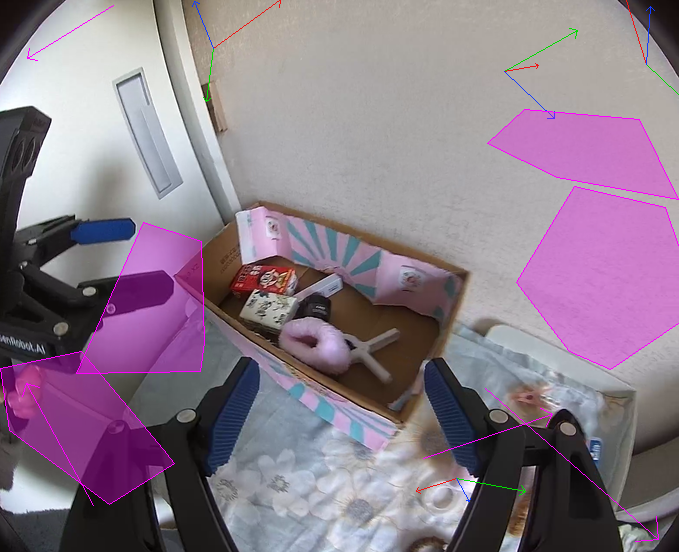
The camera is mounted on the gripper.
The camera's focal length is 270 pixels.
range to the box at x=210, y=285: 34.3 cm
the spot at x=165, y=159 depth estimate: 28.5 cm
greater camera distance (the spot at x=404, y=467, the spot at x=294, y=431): The spot at x=294, y=431
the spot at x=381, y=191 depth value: 26.6 cm
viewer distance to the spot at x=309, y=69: 20.2 cm
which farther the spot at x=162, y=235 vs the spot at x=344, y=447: The spot at x=162, y=235
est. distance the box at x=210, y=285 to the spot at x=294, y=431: 22.5 cm
